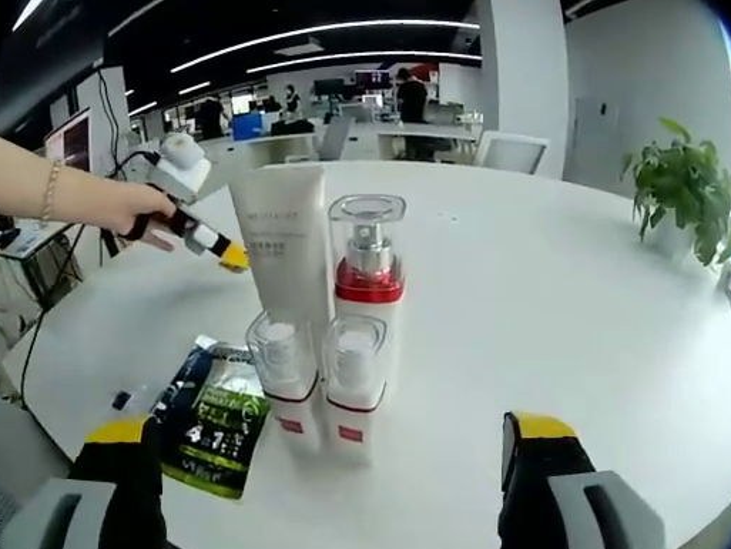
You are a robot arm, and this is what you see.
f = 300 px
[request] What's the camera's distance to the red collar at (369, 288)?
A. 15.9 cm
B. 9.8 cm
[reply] A
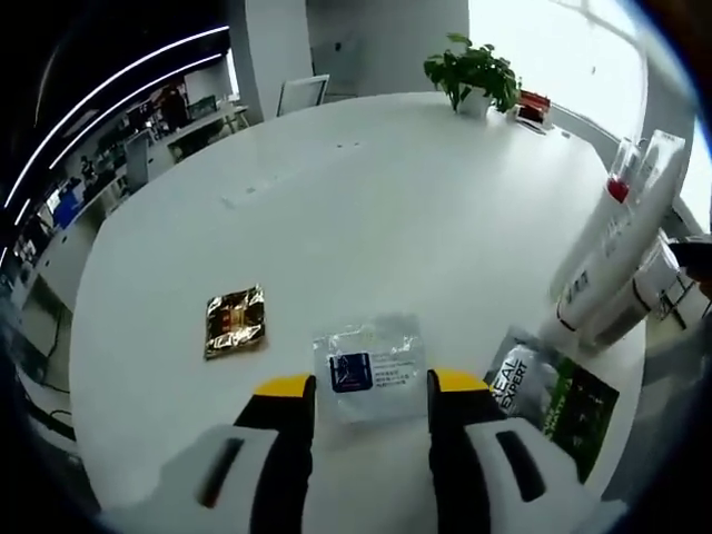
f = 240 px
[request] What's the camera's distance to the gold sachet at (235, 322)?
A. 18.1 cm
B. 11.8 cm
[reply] A
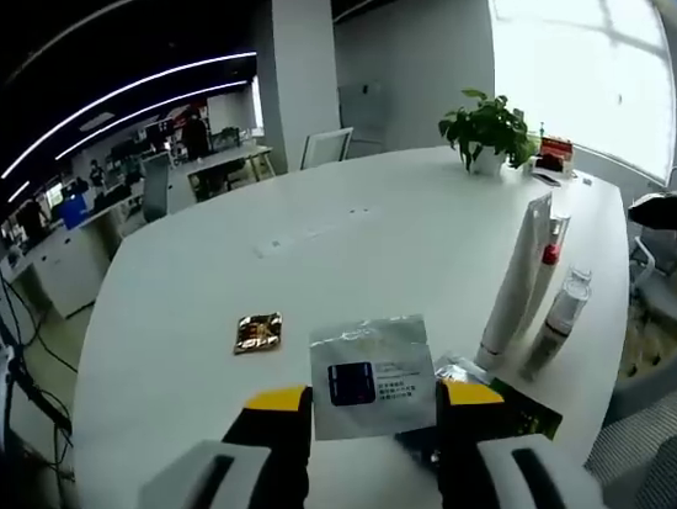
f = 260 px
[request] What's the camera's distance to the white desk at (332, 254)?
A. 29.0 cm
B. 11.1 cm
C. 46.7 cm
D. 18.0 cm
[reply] C
